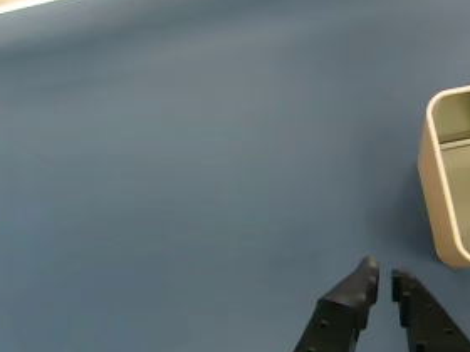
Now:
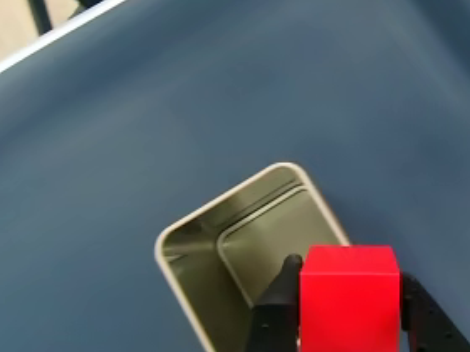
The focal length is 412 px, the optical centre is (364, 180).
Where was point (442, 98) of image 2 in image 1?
out of view
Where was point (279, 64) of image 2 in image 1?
out of view
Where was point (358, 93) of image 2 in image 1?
out of view
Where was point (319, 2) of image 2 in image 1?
out of view
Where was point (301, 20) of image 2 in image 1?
out of view
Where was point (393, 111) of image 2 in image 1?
out of view
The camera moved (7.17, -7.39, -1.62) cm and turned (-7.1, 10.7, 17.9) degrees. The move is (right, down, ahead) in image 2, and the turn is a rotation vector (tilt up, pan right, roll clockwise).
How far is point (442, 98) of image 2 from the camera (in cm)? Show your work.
Match in image 1: out of view, so can't triangulate
Depth by eye ≈ 27.6 cm
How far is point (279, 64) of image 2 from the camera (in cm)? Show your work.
Match in image 1: out of view, so can't triangulate
Depth by eye ≈ 27.2 cm
